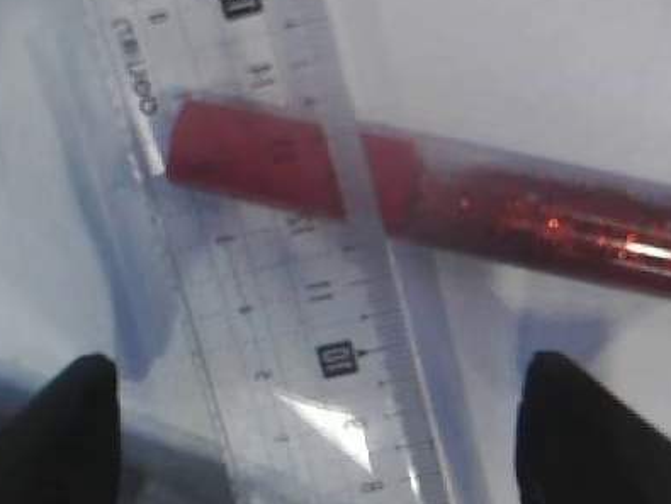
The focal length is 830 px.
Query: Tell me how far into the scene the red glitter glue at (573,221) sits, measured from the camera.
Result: 4.5 inches.
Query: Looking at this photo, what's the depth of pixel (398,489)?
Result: 5.1 inches.
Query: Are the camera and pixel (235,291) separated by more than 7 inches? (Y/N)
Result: N.
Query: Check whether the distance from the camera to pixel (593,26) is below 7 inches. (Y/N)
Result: Y.
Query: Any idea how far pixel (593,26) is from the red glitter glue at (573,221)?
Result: 1.0 inches.
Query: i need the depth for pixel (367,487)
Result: 5.0 inches.
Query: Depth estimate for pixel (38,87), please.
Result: 4.6 inches.
